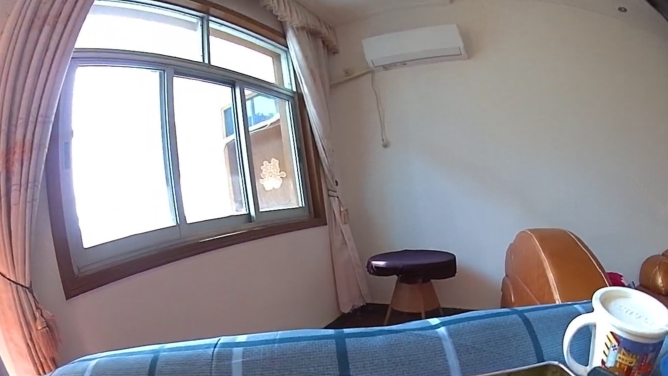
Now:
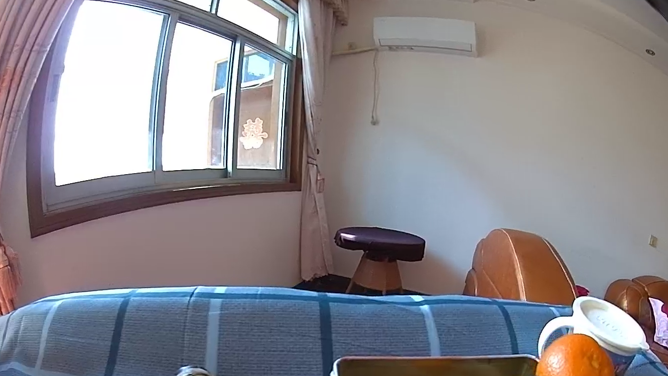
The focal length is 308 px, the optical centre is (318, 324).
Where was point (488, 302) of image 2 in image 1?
[507, 313]
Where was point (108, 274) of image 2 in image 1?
[146, 328]
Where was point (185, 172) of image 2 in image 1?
[209, 222]
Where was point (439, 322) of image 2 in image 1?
[458, 342]
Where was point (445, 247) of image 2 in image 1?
[477, 258]
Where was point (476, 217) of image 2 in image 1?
[501, 222]
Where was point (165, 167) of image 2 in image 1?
[189, 219]
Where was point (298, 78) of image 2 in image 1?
[302, 113]
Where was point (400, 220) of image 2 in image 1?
[428, 238]
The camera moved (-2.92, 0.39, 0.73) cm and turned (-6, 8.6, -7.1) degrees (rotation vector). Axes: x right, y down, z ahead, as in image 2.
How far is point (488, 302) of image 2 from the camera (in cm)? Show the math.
Match in image 1: (507, 313)
Lens distortion: too large to triangulate
Estimated depth ≈ 31.5 cm
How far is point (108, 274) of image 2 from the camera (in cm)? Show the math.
Match in image 1: (146, 328)
Lens distortion: too large to triangulate
Estimated depth ≈ 99.1 cm
